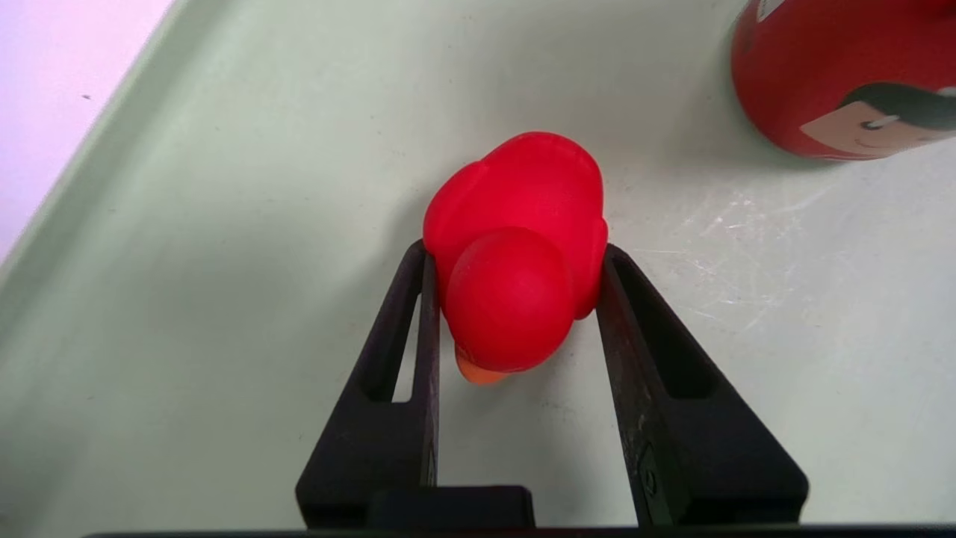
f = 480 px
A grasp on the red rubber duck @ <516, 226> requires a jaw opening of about 5 centimeters.
